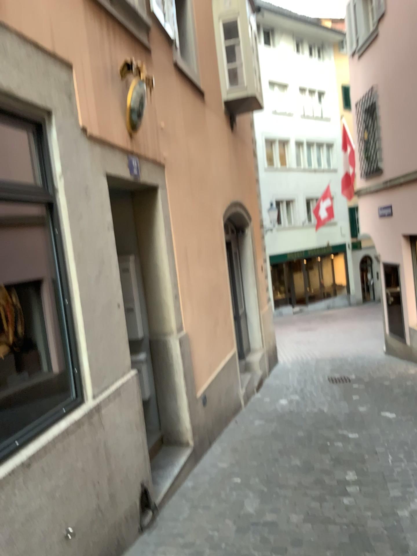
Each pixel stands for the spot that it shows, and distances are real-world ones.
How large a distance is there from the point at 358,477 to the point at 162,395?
1834 millimetres

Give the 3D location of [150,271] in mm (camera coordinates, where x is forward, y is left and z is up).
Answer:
(4352, 554, 45)

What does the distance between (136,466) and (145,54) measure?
3365 millimetres

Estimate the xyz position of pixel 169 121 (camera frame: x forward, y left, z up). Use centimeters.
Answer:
(455, 39, 151)

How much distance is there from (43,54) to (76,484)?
7.64ft

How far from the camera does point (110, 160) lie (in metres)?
3.33

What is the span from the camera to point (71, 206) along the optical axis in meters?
2.72

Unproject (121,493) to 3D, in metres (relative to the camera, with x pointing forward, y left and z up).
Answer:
(2.94, 0.55, -1.36)

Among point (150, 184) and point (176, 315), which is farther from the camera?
point (176, 315)

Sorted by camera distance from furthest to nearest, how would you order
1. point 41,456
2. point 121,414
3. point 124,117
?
point 124,117 → point 121,414 → point 41,456

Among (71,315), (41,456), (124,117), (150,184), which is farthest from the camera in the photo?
(150,184)

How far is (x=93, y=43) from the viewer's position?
10.3 feet

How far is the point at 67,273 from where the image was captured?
267 centimetres

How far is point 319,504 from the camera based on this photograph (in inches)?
133

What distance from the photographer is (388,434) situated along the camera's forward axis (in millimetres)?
4672

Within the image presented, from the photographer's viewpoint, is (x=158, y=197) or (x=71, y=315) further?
(x=158, y=197)

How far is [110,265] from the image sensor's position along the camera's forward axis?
10.4 feet

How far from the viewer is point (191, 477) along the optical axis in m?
4.01

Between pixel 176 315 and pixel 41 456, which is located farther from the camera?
pixel 176 315

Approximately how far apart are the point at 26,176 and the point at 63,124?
15.0 inches

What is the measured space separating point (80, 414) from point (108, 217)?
1.32 metres

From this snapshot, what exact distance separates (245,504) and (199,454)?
3.80 ft

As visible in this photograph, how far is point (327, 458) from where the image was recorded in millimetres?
4176
